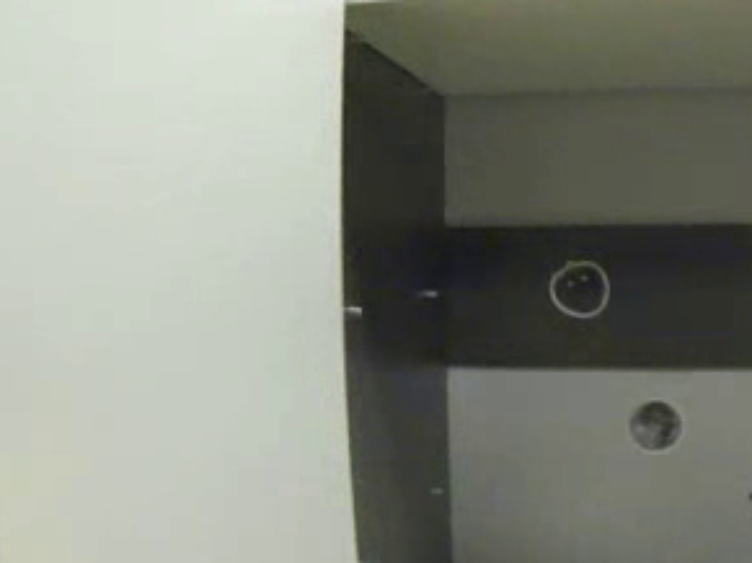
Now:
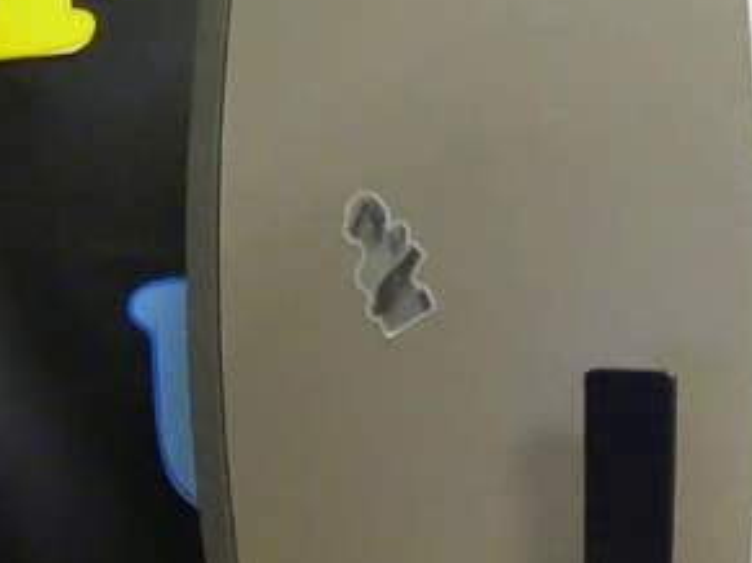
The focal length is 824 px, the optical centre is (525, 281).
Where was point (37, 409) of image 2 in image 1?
hidden
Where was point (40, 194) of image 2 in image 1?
hidden
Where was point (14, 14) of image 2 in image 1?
out of view
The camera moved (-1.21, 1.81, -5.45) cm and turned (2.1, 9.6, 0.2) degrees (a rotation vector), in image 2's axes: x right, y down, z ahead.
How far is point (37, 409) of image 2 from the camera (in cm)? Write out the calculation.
Same point in image 1: hidden, so can't triangulate
Estimated depth ≈ 84.8 cm
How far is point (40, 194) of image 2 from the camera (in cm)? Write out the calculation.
Same point in image 1: hidden, so can't triangulate
Estimated depth ≈ 85.4 cm
